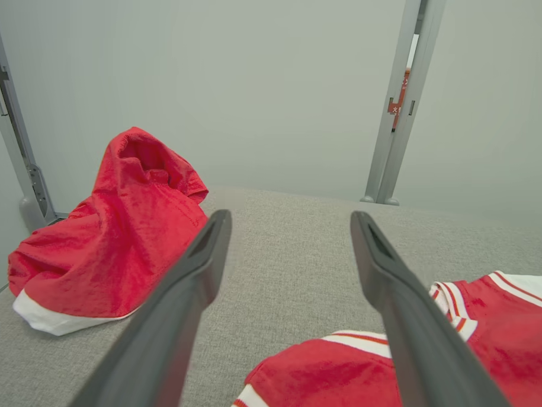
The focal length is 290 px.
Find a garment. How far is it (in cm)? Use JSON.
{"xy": [90, 263], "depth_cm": 22.5}
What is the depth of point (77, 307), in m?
0.221
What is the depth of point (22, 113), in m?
0.759
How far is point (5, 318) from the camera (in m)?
0.243
